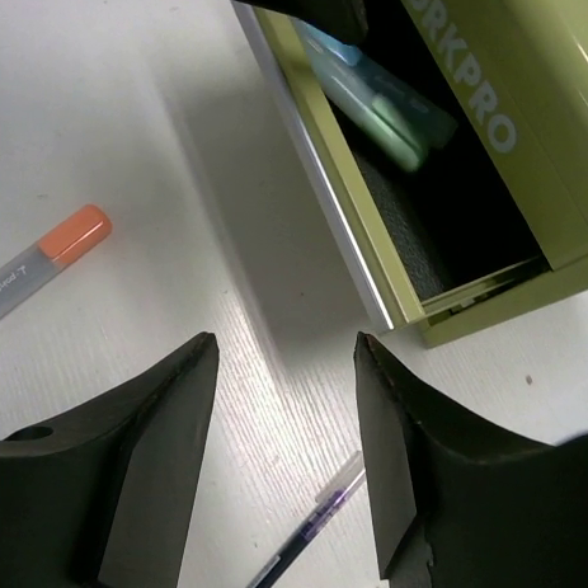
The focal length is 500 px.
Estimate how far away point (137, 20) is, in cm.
38.8
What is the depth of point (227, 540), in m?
0.30
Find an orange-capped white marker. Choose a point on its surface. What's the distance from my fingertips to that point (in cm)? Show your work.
Where the fingertips would meet: at (285, 346), depth ~ 14.9 cm
Orange-capped white marker: at (86, 226), depth ~ 32.1 cm
Forward = object depth - fingertip depth = 32.1 - 14.9 = 17.2 cm
Right of the fingertips ~ -13.6 cm
Down from the fingertips ~ -5.8 cm
Distance = sqrt(forward**2 + right**2 + down**2) = sqrt(17.2**2 + (-13.6)**2 + (-5.8)**2) = 22.7 cm
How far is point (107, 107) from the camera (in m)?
0.36
